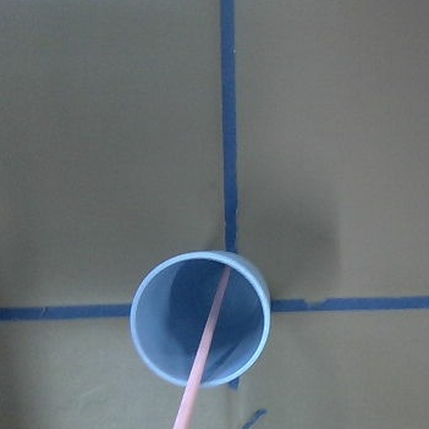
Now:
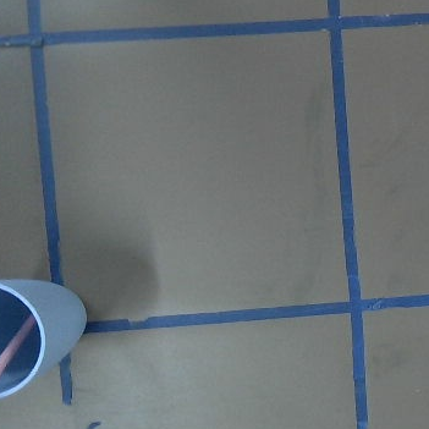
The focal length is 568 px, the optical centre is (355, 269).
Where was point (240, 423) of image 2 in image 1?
[414, 417]
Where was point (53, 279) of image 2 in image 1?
[225, 250]
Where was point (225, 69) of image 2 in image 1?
out of view
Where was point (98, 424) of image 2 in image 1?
[264, 412]
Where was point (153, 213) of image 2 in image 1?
[340, 184]
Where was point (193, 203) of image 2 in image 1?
[385, 176]
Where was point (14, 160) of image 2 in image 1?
[190, 115]
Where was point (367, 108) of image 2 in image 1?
out of view
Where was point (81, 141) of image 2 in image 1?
[267, 97]
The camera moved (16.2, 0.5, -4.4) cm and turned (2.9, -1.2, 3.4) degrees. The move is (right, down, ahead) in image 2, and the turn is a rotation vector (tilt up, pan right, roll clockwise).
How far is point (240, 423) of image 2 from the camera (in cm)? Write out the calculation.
Match in image 1: (414, 417)
Lens distortion: small
Without the rotation = (414, 417) rotated by (-2.9, 1.2, -3.4) degrees = (437, 444)
Disparity in x = 437 - 240 = 197 px
Pixels from centre = 437 - 355 = 82 px
Depth = (focal length × move right - pixels from centre × move ahead) / disparity = (568 × 16.2 - 82 × (-4.4)) / 197 = (9201.6 - (-360.8)) / 197 = 9562.4 / 197 = 48.5 cm
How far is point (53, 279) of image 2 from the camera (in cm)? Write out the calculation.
Match in image 1: (225, 250)
Lens distortion: small
Without the rotation = (225, 250) rotated by (-2.9, 1.2, -3.4) degrees = (237, 286)
Disparity in x = 237 - 53 = 184 px
Pixels from centre = 237 - 355 = -118 px
Depth = (focal length × move right - pixels from centre × move ahead) / disparity = (568 × 16.2 - (-118) × (-4.4)) / 184 = (9201.6 - 519.2) / 184 = 8682.4 / 184 = 47.2 cm
